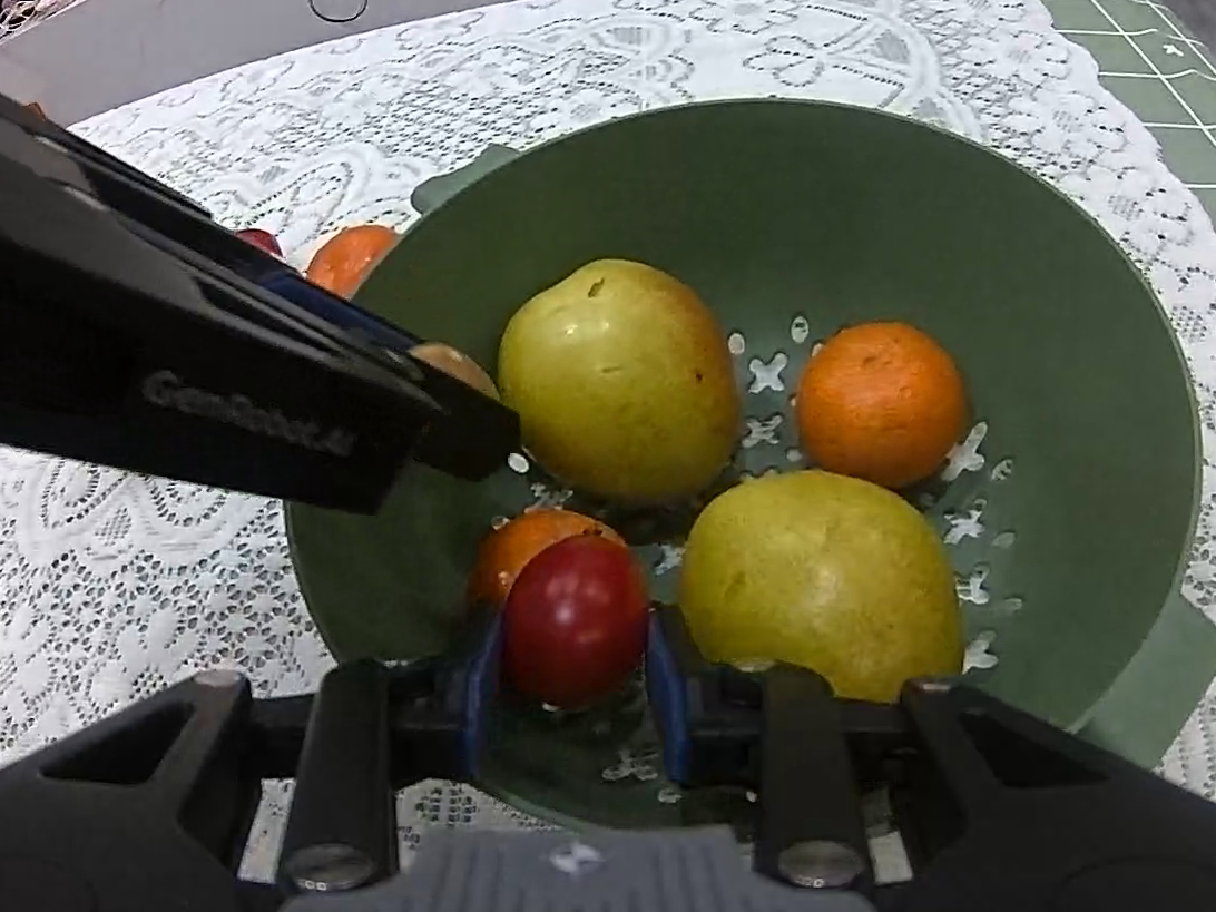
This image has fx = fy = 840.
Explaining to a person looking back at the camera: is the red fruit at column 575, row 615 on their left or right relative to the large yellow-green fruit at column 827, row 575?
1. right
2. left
1. right
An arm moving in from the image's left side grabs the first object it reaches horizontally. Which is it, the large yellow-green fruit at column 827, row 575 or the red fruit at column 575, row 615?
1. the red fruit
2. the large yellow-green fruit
1. the red fruit
